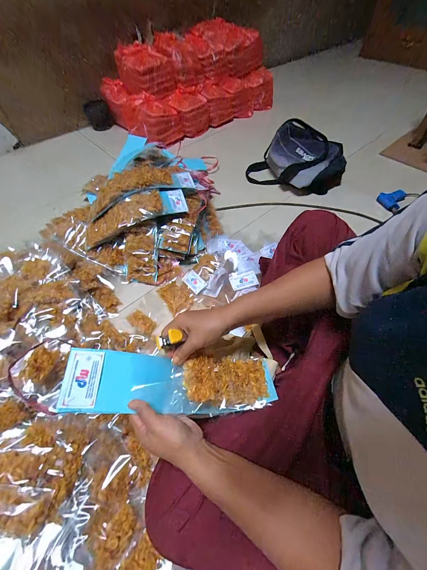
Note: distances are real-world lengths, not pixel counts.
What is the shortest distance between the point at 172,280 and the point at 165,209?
0.19 m

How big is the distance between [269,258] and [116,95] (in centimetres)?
108.3

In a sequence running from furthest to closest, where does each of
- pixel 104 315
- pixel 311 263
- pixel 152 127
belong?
pixel 152 127 > pixel 104 315 > pixel 311 263

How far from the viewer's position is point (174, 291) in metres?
0.64

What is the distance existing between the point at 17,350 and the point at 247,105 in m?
1.43

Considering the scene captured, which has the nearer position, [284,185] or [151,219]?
[151,219]

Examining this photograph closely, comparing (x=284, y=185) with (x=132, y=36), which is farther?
(x=132, y=36)

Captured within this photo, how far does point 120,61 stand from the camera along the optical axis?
1.03 meters

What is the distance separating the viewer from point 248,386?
38.3 centimetres

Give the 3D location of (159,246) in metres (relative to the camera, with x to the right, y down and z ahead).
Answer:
(-0.148, -0.107, 0.656)

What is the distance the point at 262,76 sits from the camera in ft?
3.88

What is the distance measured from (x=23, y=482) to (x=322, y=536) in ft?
1.32

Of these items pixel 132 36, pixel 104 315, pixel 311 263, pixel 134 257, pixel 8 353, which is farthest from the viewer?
pixel 132 36

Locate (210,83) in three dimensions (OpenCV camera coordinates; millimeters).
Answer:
(-14, -926, 1096)

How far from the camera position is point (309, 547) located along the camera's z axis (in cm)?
23.5

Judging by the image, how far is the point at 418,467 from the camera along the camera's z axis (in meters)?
0.18

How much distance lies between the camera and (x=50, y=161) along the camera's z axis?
1.20 m

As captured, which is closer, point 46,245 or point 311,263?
point 311,263

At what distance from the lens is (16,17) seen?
0.83m

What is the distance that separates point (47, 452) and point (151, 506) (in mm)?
196

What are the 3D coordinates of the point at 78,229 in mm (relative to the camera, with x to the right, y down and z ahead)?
(-397, -161, 698)

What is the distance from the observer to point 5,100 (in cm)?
100.2

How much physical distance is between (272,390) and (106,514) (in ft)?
1.04
